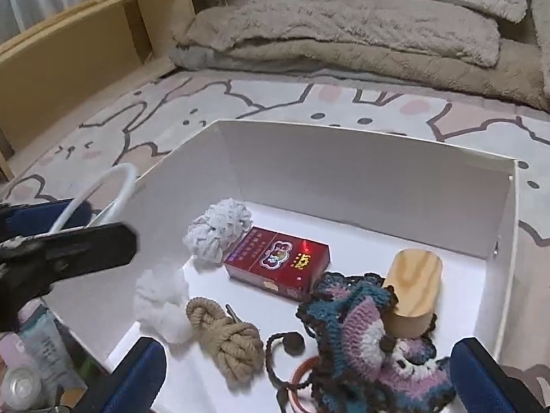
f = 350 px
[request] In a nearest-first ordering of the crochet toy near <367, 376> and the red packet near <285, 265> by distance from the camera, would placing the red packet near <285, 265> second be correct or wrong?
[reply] Correct
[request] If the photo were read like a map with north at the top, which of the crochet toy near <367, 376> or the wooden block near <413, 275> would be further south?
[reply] The crochet toy
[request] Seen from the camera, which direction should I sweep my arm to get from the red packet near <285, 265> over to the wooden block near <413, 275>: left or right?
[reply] Right
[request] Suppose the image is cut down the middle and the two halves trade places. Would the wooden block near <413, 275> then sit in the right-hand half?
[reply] No
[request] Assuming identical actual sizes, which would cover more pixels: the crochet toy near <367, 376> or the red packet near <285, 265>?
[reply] The crochet toy
